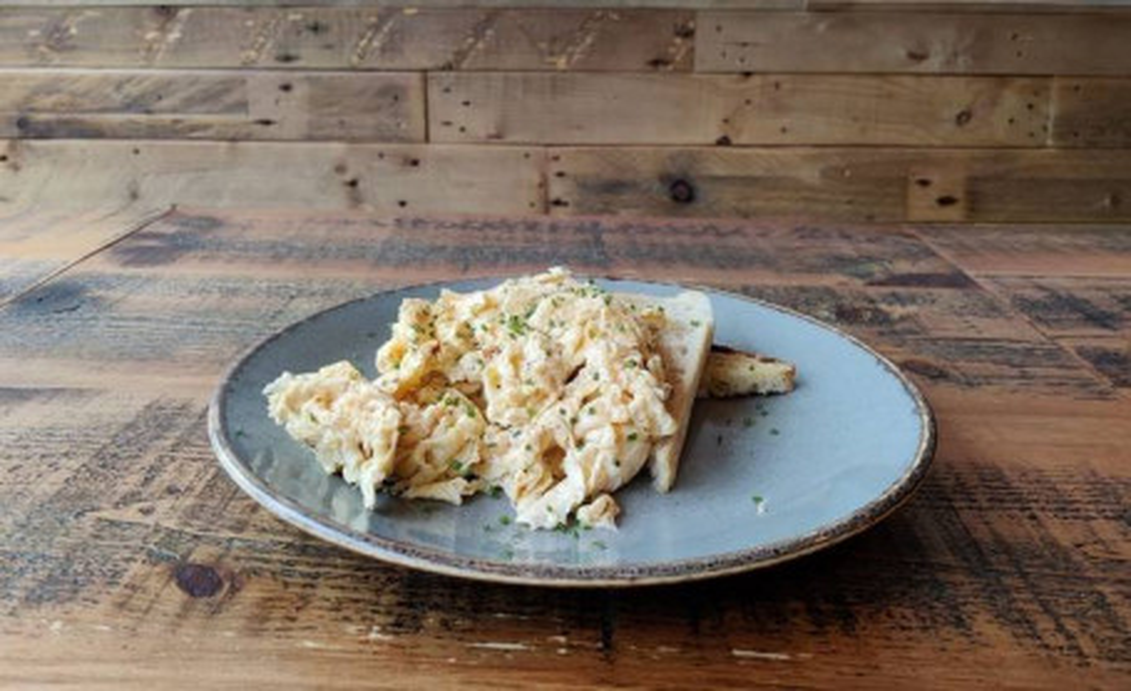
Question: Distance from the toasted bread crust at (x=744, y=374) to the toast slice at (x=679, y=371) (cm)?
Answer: 2.7

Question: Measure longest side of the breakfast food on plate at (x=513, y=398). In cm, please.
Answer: 15.9

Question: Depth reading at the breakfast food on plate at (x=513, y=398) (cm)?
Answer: 56.5

